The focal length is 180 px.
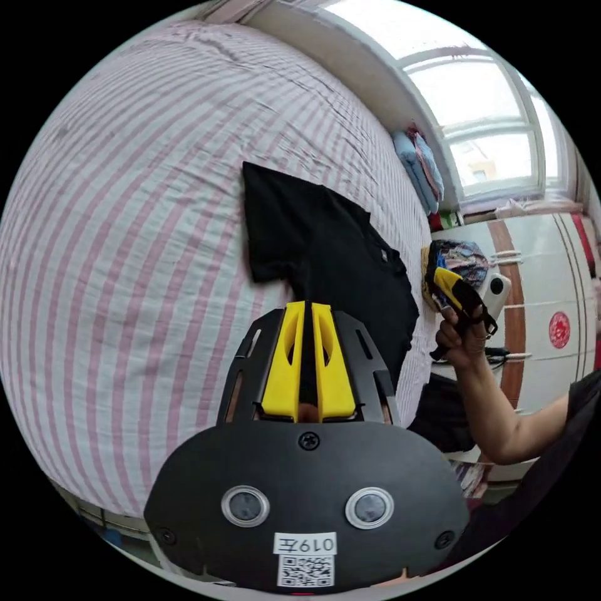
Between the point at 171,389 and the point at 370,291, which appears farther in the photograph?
the point at 370,291

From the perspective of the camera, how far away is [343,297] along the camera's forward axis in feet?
1.457

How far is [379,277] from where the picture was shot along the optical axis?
22.45 inches

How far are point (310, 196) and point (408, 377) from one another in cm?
96.7

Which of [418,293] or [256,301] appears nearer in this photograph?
[256,301]

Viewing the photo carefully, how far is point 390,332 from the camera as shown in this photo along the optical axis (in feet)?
2.054

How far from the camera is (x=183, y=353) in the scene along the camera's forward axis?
0.220 m

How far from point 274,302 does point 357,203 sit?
465 mm

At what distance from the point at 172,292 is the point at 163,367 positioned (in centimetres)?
11.2

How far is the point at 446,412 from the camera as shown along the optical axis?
120.8 centimetres

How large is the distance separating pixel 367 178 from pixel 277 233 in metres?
0.575

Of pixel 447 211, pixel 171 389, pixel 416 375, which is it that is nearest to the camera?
pixel 171 389

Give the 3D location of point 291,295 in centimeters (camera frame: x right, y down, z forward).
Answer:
(-2.6, -2.4, 36.1)

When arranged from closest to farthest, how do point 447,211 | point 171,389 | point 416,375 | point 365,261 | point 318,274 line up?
point 171,389, point 318,274, point 365,261, point 416,375, point 447,211

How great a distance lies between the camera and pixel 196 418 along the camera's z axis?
0.738 ft

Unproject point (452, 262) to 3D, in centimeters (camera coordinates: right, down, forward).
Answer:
(186.3, -56.0, 170.0)

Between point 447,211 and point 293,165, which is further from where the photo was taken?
point 447,211

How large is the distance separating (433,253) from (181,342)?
1.445 m

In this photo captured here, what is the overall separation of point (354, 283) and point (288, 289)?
211 mm

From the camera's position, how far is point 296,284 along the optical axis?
35.7 cm

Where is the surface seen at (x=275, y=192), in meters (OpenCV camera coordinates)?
(-0.060, -0.244, 0.326)

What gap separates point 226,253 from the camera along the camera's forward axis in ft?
0.891

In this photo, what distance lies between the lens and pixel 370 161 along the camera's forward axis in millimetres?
652
